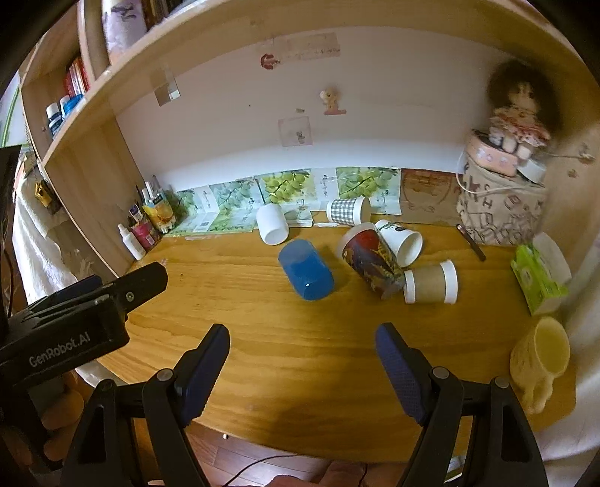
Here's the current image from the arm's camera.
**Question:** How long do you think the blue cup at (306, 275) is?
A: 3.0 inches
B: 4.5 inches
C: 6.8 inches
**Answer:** B: 4.5 inches

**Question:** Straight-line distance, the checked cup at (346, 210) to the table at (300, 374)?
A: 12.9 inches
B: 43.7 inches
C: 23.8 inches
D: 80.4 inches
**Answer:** A: 12.9 inches

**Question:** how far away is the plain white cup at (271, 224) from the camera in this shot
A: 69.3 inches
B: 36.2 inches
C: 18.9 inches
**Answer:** C: 18.9 inches

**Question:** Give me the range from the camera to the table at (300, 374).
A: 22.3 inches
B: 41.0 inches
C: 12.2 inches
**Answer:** C: 12.2 inches

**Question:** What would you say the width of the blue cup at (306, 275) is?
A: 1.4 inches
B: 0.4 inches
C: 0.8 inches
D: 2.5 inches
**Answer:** D: 2.5 inches

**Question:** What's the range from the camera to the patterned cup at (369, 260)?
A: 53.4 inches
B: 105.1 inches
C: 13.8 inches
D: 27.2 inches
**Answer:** C: 13.8 inches

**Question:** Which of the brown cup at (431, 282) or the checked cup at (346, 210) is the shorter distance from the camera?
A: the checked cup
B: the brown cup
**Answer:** B: the brown cup

